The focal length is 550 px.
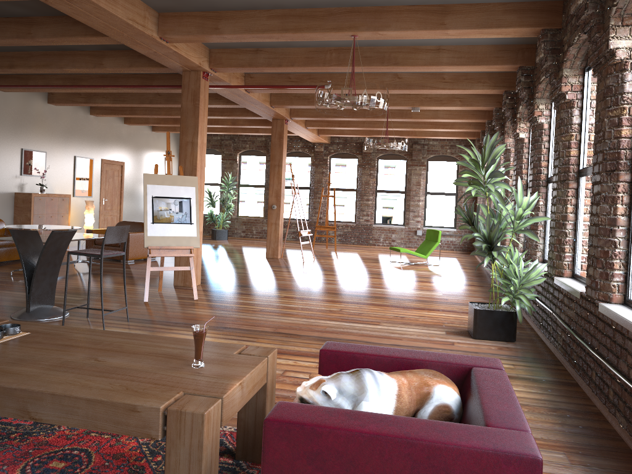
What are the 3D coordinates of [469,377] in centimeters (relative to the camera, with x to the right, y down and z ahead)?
(67, 72, 239)

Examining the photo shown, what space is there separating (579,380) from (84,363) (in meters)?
3.60

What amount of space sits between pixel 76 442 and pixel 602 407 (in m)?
3.25

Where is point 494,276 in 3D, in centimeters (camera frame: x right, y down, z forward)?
(183, 66, 561)

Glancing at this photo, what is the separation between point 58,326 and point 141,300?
12.3ft

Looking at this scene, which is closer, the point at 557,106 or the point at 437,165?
the point at 557,106

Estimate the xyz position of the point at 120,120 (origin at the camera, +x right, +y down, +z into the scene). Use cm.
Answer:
(-513, -239, 1435)

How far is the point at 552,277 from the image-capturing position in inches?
214

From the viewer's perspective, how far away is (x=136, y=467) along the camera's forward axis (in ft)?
8.45

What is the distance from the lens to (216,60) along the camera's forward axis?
7692 mm

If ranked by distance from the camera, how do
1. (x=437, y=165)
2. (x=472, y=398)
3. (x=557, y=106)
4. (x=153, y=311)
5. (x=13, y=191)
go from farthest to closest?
(x=437, y=165), (x=13, y=191), (x=153, y=311), (x=557, y=106), (x=472, y=398)

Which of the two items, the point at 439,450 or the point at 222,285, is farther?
the point at 222,285

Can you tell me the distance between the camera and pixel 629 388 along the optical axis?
321 cm

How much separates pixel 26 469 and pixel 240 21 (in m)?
4.87

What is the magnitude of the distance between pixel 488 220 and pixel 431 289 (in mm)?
3454

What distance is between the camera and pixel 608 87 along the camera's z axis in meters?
3.96

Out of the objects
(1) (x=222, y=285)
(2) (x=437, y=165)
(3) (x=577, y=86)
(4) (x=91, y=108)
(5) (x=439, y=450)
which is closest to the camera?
(5) (x=439, y=450)

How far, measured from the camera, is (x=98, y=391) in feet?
6.82

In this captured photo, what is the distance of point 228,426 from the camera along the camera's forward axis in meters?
3.13

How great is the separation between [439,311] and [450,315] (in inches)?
10.0

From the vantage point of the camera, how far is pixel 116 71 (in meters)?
8.21

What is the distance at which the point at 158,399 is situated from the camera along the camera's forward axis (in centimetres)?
203

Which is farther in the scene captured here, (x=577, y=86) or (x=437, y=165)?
(x=437, y=165)
